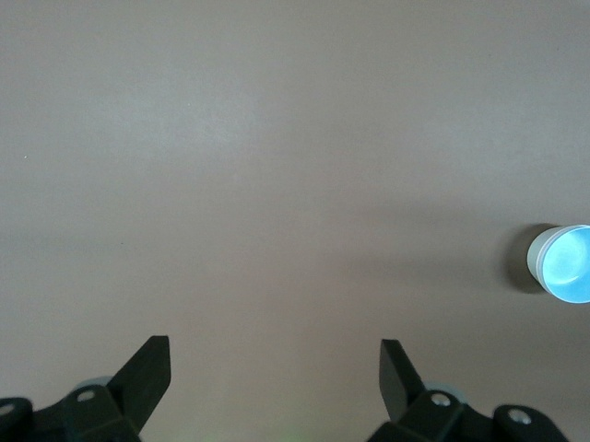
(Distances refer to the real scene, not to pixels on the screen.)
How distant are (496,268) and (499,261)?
1.1 cm

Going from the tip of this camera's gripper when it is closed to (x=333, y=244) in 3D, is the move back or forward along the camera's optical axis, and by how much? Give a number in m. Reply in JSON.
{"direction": "forward", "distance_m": 0.423}

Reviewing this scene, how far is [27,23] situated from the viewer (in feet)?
1.786

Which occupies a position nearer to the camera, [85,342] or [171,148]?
[171,148]

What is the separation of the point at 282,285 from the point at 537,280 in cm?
39.8

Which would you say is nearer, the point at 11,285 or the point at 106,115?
the point at 106,115

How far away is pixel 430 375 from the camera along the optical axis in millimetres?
617

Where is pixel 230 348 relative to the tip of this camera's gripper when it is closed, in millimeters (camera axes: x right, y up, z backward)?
(-107, -154, -460)

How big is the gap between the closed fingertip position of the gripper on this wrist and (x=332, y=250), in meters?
0.430

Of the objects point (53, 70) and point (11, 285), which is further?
point (11, 285)

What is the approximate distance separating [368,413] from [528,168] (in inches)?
19.48

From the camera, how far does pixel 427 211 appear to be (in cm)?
57.3

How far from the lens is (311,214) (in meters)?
0.580

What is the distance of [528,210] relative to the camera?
0.566m

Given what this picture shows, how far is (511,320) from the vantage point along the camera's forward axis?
59.5 cm

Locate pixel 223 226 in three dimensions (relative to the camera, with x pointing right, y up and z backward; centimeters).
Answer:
(-12.2, -0.3, -58.8)

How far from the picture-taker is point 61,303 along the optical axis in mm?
620

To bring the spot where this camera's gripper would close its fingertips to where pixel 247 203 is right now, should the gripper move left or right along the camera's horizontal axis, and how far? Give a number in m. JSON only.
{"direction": "left", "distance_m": 0.071}

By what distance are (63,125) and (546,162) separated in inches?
30.25

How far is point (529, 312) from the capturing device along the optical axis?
1.941 feet

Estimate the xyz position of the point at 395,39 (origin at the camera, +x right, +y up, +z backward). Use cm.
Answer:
(14.7, 27.9, -53.2)

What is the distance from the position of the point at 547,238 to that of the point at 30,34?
0.846 meters

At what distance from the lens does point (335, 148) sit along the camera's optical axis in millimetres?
562

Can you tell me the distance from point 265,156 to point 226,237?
0.485ft

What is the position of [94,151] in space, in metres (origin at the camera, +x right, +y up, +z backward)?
(-0.329, 0.119, -0.575)
